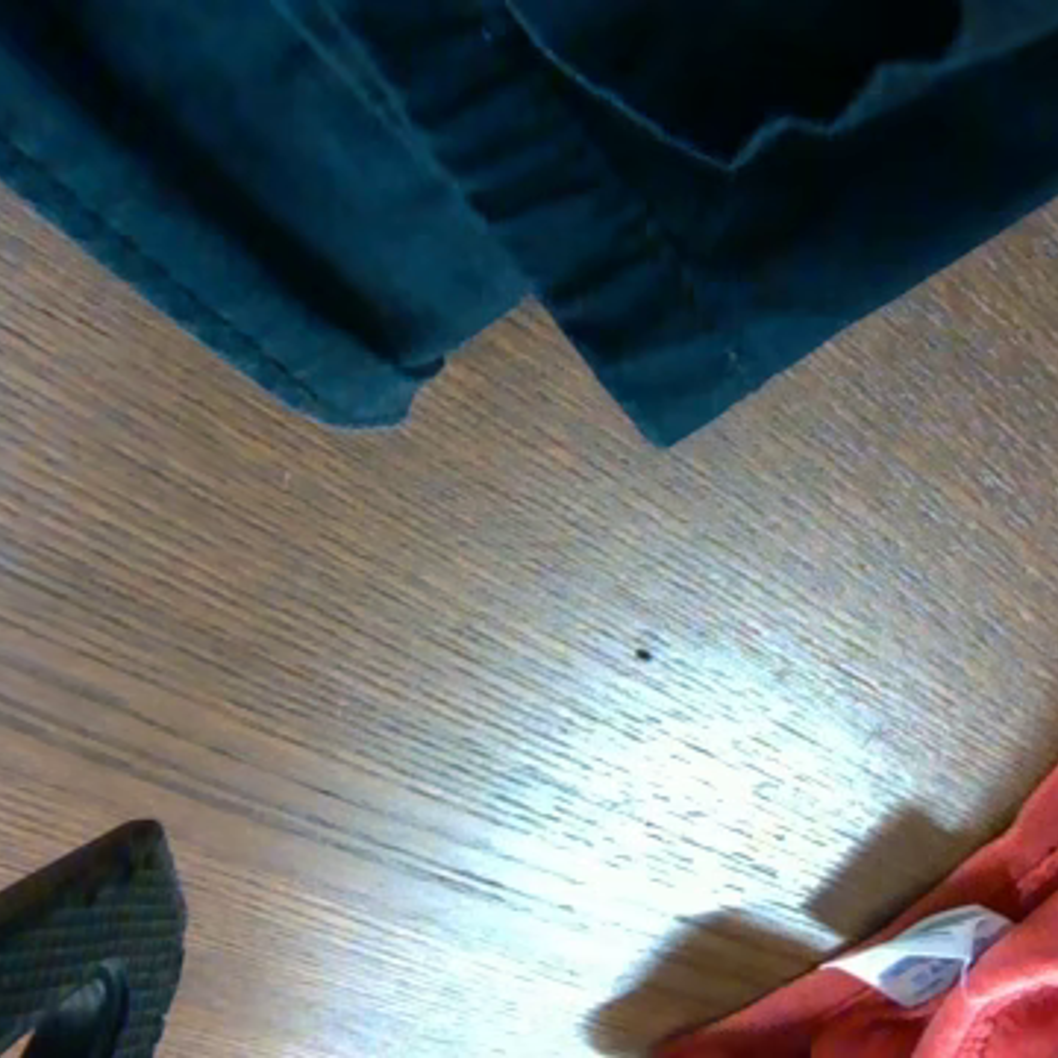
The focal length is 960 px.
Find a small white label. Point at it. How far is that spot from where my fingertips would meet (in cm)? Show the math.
Where the fingertips would meet: at (639, 868), depth ≈ 9.5 cm
Small white label: at (912, 968), depth ≈ 20.4 cm
Forward = object depth − fingertip depth = 20.4 − 9.5 = 10.9 cm
Right of the fingertips ≈ 5.7 cm
Down from the fingertips ≈ 6.0 cm
Distance = √(forward² + right² + down²) = √(10.9² + 5.7² + 6.0²) = 13.7 cm
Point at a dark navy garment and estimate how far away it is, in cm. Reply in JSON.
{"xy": [348, 166], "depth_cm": 9.0}
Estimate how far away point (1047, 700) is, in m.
0.182
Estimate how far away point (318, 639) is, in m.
0.152
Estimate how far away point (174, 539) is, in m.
0.140
